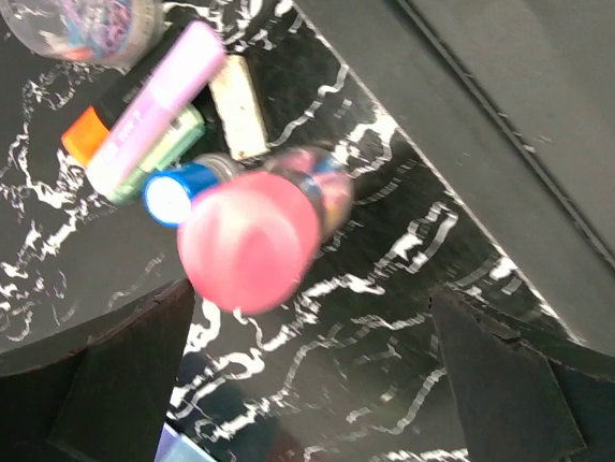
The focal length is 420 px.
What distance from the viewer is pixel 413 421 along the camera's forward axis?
278 mm

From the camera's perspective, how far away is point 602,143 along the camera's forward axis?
0.206 meters

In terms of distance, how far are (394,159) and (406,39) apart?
63 millimetres

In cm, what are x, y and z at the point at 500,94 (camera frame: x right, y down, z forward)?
(9.9, -7.0, 21.2)

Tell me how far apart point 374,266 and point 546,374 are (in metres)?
0.179

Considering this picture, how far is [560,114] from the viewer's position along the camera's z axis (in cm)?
20.7

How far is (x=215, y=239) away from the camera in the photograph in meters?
0.127

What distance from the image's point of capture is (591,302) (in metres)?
0.230

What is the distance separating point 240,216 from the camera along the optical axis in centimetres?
12.7

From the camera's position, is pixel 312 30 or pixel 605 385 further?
pixel 312 30

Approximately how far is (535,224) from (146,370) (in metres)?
0.208

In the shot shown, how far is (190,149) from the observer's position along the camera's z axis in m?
0.262

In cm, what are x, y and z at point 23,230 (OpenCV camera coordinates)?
(-21.1, 0.0, 31.2)

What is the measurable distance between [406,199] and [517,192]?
0.060m

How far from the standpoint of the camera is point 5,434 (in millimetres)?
62

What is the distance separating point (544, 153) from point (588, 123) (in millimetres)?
24

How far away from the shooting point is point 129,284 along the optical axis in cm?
30.3

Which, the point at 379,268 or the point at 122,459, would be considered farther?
the point at 379,268

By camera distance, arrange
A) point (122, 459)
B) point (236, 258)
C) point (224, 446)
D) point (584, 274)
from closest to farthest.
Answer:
point (122, 459) → point (236, 258) → point (584, 274) → point (224, 446)

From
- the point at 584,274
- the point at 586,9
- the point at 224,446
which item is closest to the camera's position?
the point at 586,9

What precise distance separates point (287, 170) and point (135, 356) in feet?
0.320

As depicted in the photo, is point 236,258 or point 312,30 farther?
point 312,30

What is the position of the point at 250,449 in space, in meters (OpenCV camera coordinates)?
(-0.044, 0.169, 0.320)
